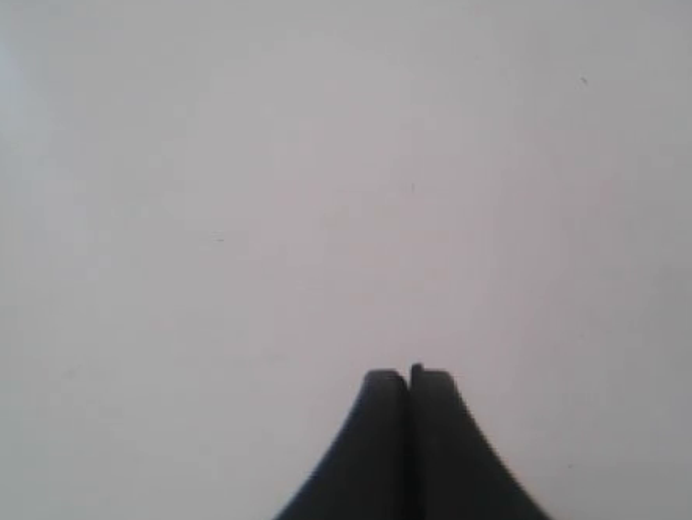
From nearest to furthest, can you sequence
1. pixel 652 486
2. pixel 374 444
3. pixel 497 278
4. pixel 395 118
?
pixel 374 444
pixel 652 486
pixel 497 278
pixel 395 118

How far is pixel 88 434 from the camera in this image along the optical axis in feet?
0.866

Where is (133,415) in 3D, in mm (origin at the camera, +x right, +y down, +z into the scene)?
(-71, 52, 268)

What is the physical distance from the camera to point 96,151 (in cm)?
37.6

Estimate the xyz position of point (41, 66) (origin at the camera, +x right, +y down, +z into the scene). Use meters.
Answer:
(-0.167, -0.107, 0.436)

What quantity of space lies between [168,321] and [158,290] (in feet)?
0.057

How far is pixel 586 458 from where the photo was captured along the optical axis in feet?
0.800

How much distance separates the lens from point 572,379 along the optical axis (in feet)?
0.868

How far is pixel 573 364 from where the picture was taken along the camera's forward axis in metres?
0.269

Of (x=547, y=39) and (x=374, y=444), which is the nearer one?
(x=374, y=444)

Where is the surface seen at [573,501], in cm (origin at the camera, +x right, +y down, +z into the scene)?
(6.9, 7.3, 23.4)

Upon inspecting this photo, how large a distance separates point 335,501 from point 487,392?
0.190 meters

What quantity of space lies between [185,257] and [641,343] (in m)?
0.180

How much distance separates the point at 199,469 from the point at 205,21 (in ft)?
0.986

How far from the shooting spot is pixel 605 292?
11.47 inches

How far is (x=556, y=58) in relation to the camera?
1.349 feet

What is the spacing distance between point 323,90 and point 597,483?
0.246 m

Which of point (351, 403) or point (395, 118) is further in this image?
point (395, 118)

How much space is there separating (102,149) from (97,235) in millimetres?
62

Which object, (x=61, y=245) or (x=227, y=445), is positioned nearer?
(x=227, y=445)

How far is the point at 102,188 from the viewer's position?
35.5 centimetres

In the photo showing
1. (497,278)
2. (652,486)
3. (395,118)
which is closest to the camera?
(652,486)

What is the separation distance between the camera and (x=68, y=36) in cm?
46.0
